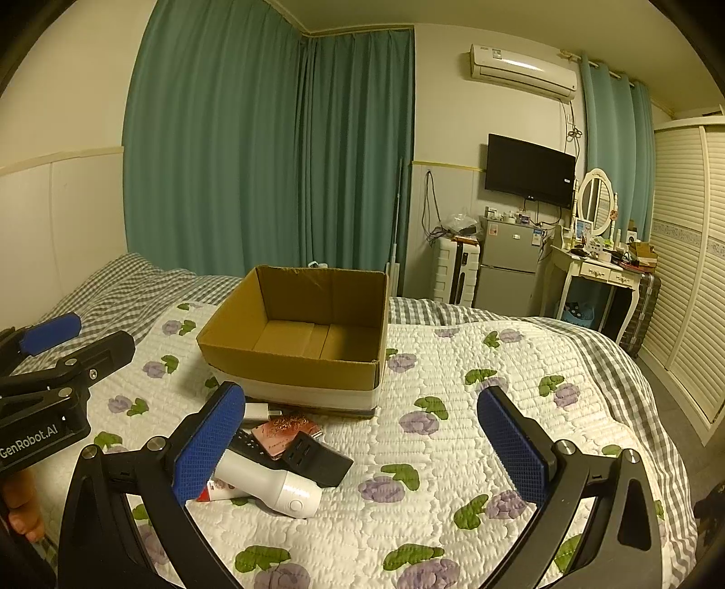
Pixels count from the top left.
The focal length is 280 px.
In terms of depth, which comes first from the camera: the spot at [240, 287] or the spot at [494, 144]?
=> the spot at [240, 287]
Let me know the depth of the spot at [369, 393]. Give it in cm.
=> around 29.8 cm
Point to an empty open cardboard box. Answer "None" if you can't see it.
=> [290, 367]
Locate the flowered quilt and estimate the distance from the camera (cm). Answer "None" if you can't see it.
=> [453, 453], 28.1 cm
